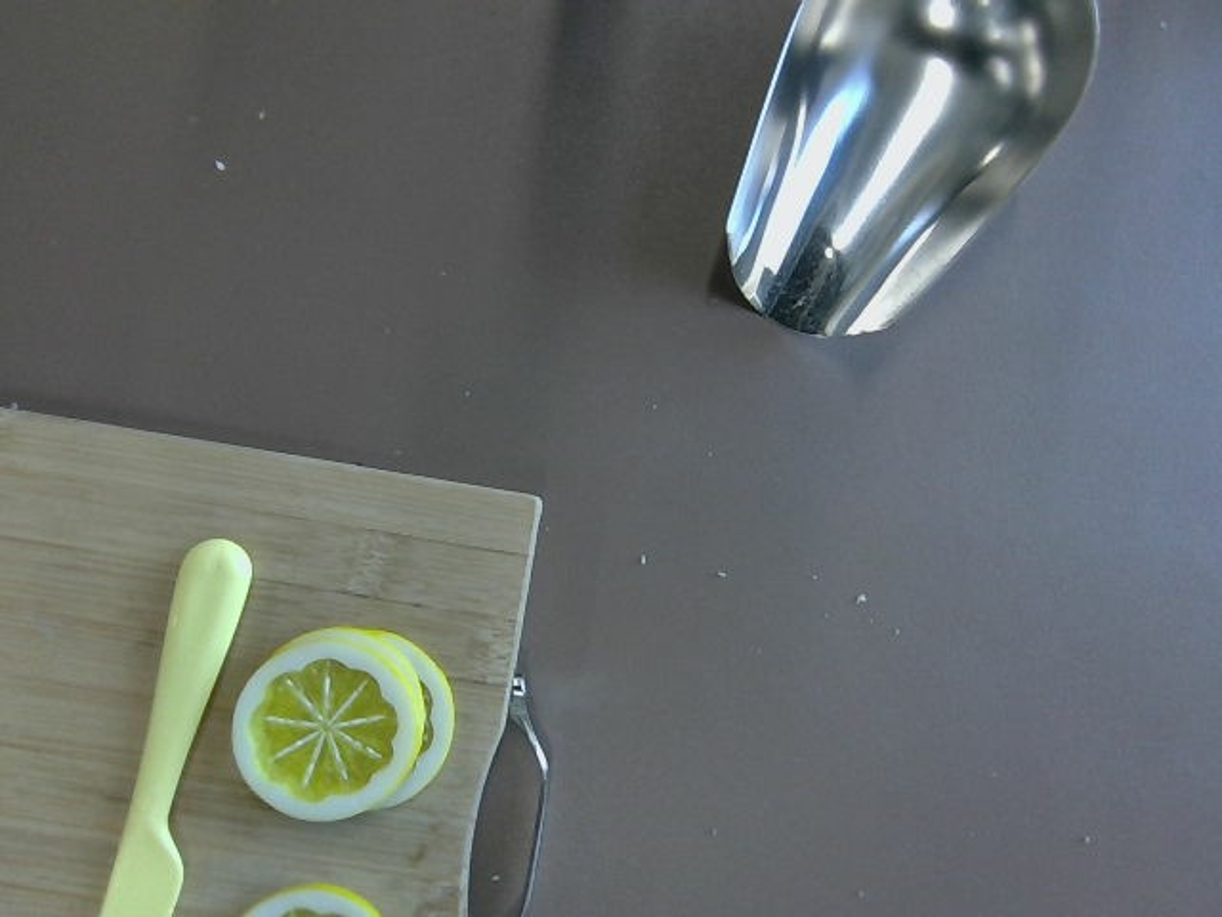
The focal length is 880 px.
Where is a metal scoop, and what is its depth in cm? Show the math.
Location: (909, 109)
Opposite edges: (764, 104), (1014, 188)
Size in the image = √((1014 − 764)² + (188 − 104)²) = 264 px
Physical size ≈ 9.5 cm
Depth = focal length × physical size / size in the image = 880 × 9.5 / 264 = 31.7 cm
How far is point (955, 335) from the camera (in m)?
0.33
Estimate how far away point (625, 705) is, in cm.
31.6
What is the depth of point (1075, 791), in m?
0.32
